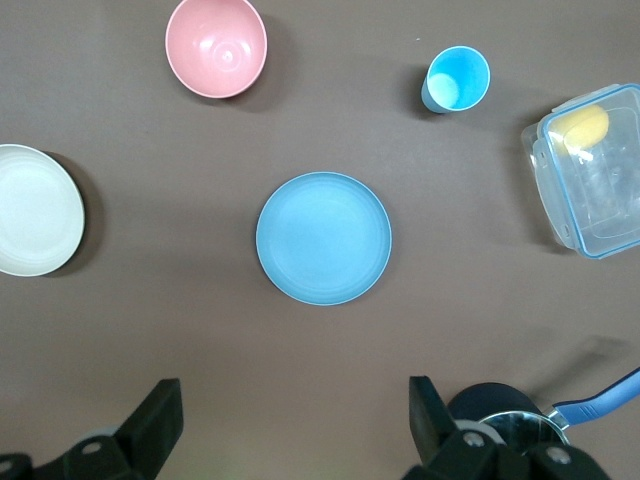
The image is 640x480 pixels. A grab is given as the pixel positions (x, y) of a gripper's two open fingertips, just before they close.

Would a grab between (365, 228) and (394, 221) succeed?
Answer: Yes

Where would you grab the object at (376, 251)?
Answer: [[283, 297], [305, 264]]

